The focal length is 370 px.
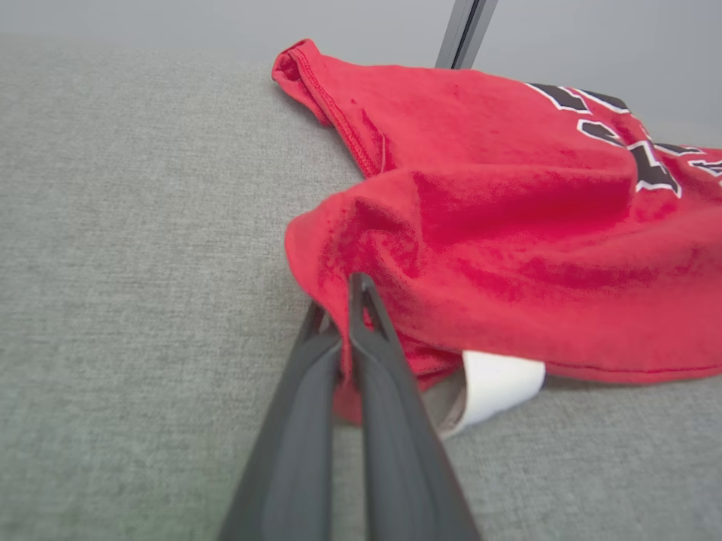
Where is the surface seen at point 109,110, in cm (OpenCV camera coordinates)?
(-13.7, -8.7, 19.2)

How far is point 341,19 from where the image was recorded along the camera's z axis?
54.6cm

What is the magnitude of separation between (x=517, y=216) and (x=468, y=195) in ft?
0.082

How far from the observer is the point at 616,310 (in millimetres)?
136

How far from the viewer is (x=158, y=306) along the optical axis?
0.119 metres

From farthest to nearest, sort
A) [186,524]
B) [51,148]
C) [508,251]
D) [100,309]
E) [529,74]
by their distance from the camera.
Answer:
[529,74], [51,148], [508,251], [100,309], [186,524]

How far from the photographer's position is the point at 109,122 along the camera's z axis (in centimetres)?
18.3

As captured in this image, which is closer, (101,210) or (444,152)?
(101,210)

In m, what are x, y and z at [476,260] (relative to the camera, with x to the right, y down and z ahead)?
(0.042, -0.004, 0.135)

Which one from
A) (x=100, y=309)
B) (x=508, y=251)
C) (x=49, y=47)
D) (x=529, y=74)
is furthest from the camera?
(x=529, y=74)

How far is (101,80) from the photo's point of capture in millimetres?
216

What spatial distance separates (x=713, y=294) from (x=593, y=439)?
0.090 m

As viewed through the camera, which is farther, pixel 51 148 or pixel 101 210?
pixel 51 148

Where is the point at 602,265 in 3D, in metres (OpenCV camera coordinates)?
(0.089, -0.002, 0.135)

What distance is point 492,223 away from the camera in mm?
139

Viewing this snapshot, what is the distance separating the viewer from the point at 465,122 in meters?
0.195

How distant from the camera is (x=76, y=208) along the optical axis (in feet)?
0.458

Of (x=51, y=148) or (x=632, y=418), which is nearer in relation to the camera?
(x=632, y=418)

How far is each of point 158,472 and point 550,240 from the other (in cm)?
15.3

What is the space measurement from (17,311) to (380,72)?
223 millimetres

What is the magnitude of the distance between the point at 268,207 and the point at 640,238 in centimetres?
15.1

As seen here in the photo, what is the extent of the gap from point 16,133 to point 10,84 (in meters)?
0.065

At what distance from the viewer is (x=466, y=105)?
203 mm
